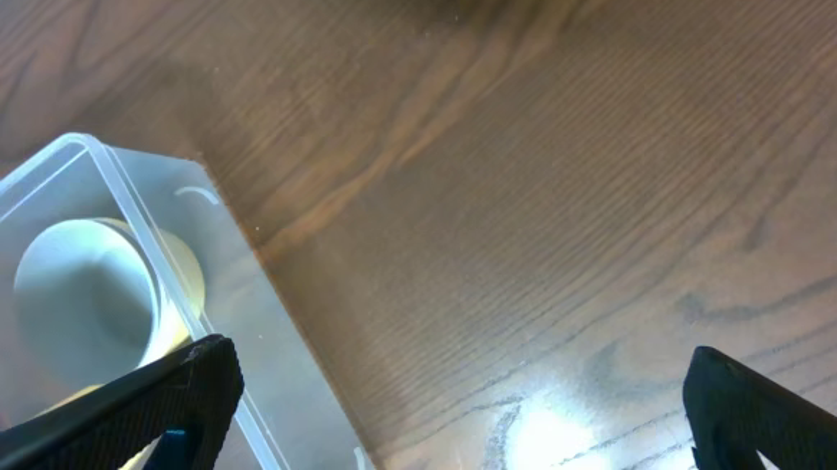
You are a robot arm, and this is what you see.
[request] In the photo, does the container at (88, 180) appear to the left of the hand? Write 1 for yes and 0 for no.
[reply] 1
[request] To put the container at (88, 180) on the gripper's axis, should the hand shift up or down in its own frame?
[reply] down
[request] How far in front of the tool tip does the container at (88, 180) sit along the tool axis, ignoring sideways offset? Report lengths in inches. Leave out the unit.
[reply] 8.7
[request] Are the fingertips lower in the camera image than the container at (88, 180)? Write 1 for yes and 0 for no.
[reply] 1
